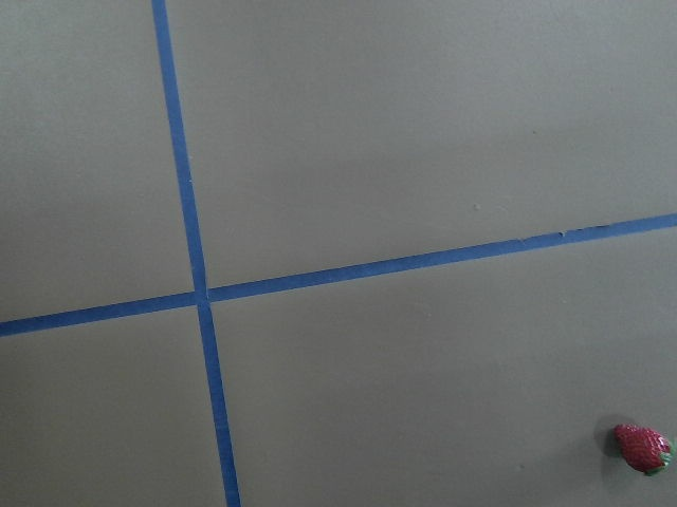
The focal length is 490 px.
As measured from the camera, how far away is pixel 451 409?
1.172 feet

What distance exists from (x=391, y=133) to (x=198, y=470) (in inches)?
11.05

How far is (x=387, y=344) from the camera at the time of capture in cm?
35.7

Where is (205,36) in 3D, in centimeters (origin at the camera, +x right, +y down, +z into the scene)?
(-9.8, -16.2, 36.1)

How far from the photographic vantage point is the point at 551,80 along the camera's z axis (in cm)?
36.8

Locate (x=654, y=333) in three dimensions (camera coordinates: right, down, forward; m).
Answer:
(0.234, 0.057, 0.364)

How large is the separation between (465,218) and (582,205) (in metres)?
0.09

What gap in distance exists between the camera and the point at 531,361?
1.182 feet

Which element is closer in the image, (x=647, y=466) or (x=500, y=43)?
(x=647, y=466)

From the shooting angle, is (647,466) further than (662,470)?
No

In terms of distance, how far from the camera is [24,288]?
0.35 metres

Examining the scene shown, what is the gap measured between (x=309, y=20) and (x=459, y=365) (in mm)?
277

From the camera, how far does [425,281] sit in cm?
36.0

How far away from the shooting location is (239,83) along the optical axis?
360mm

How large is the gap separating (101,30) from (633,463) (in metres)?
0.49

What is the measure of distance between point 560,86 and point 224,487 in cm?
38.4

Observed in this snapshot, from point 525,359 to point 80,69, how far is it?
0.39m

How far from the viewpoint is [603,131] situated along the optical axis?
1.208ft

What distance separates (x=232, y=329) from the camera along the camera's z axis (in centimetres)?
35.4

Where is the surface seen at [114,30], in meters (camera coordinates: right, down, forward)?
(-0.164, -0.166, 0.359)
